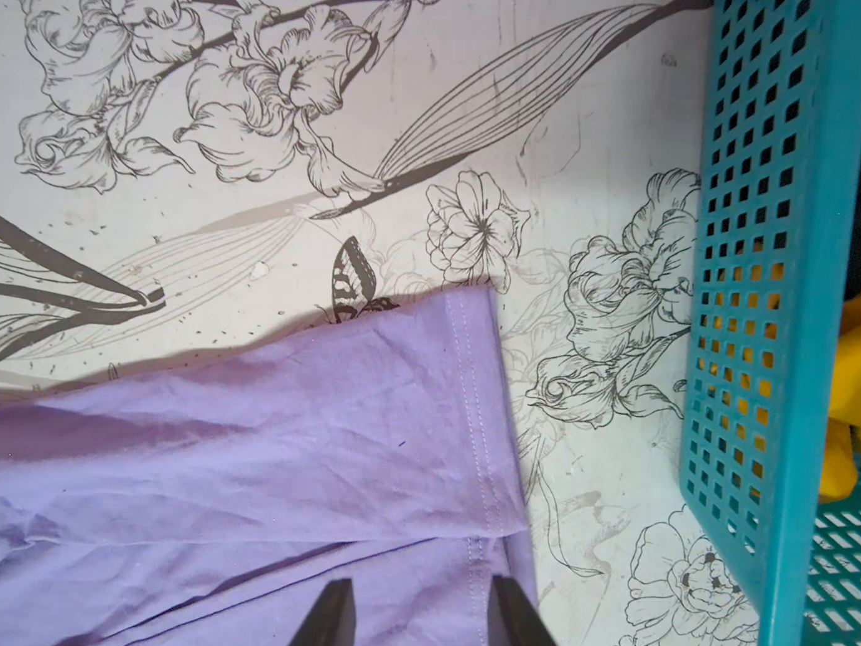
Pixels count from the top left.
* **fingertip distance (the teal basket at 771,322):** 6.4 inches
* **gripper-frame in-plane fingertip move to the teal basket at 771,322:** right 5.2 inches, up 1.2 inches
